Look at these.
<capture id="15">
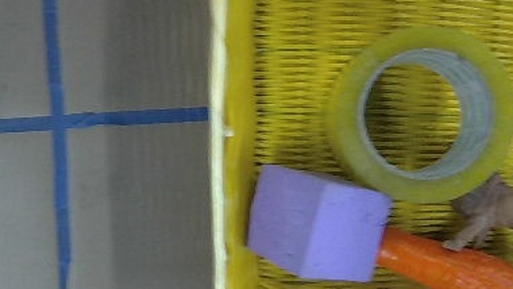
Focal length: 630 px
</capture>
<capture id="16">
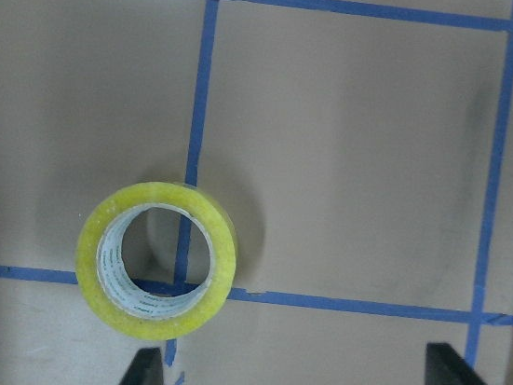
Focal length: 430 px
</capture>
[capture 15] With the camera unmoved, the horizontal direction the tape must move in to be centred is left.
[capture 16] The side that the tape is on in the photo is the left.
